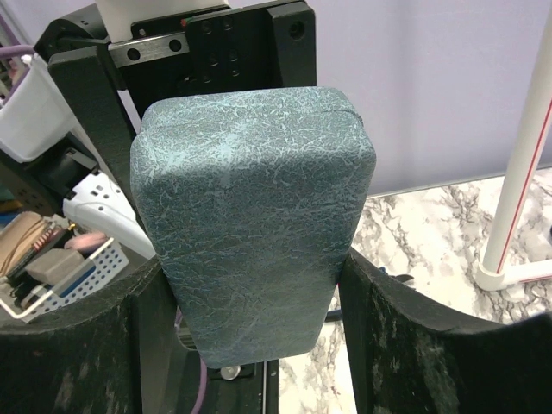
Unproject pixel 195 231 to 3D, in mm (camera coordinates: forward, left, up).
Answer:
(97, 24, -6)

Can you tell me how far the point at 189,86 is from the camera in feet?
0.596

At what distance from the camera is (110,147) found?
15.3 centimetres

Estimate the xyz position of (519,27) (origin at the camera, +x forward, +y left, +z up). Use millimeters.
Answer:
(527, -380, 288)

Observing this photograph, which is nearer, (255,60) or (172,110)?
(172,110)

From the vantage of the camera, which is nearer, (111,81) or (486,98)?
(111,81)

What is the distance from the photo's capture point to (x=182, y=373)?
0.507 meters

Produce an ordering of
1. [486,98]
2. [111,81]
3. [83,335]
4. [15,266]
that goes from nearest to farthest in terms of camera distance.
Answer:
[83,335] → [111,81] → [486,98] → [15,266]

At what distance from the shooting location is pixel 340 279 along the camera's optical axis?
135mm

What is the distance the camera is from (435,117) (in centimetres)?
62.9

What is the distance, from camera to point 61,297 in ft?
1.997

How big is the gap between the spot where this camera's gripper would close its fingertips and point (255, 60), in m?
0.099

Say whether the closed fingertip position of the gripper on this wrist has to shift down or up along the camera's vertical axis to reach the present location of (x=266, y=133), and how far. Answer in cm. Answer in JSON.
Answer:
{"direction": "up", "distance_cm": 3.9}

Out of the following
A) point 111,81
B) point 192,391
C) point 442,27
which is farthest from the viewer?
point 442,27

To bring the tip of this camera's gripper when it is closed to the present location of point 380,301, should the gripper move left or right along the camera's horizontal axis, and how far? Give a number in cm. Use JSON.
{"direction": "right", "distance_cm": 3.1}

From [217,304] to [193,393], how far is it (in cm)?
43.3

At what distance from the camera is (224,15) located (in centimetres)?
15.5

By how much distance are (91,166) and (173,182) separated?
425mm

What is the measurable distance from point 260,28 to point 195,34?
31 mm

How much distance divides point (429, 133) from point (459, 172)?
12.8 centimetres

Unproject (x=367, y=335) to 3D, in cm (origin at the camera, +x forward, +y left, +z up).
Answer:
(9.5, -2.5, -3.5)

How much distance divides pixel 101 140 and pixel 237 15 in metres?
0.085

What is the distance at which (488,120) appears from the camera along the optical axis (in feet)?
2.072

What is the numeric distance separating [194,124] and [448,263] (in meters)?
0.550

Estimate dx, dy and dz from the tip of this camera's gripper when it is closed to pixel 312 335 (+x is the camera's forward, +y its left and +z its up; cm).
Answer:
(1.3, -2.2, -4.1)

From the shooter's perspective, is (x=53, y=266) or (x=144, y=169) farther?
(x=53, y=266)

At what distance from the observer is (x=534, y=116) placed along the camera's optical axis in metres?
0.304
